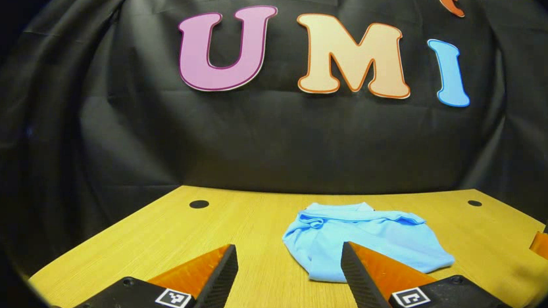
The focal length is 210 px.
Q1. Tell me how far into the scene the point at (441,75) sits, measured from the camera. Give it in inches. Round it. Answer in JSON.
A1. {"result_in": 19}

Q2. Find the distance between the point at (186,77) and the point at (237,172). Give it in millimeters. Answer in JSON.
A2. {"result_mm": 374}

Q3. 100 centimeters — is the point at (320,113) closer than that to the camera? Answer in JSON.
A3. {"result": true}

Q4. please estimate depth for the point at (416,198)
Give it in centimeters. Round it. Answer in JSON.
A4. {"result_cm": 56}

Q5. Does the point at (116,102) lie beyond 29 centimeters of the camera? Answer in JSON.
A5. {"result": true}

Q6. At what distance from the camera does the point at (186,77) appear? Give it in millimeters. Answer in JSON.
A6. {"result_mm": 572}

